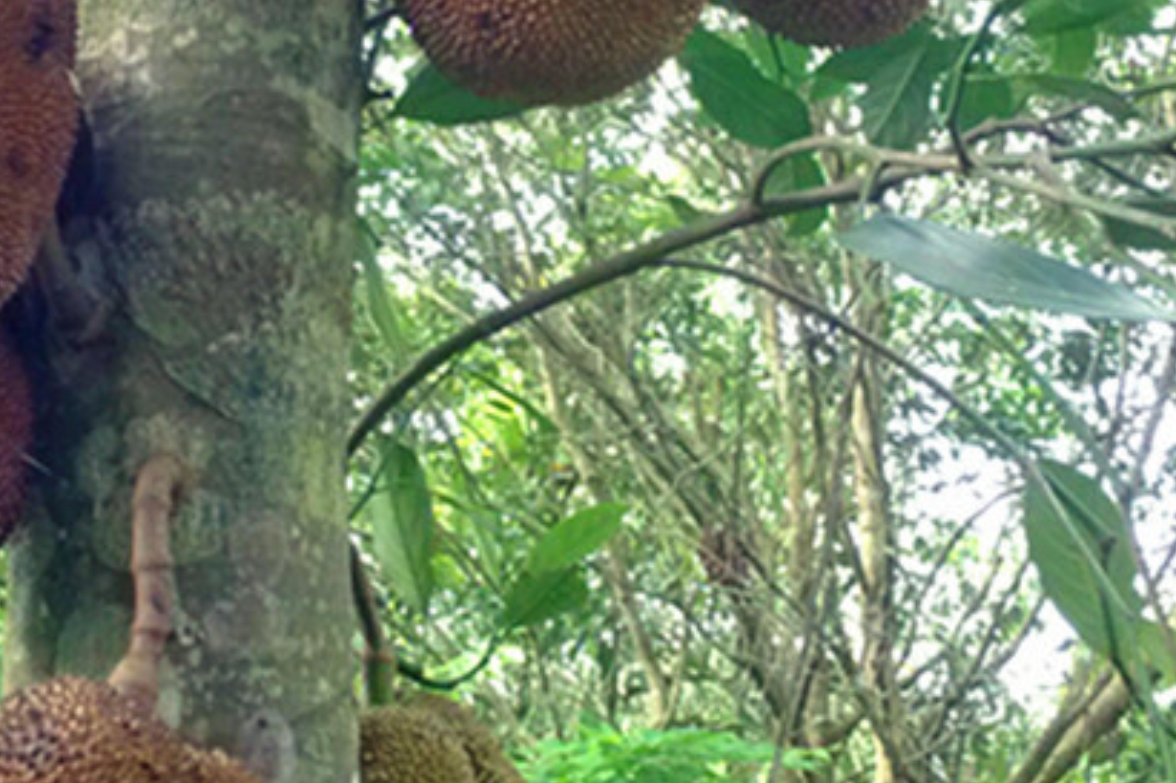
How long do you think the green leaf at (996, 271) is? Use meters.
0.15
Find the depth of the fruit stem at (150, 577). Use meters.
1.56
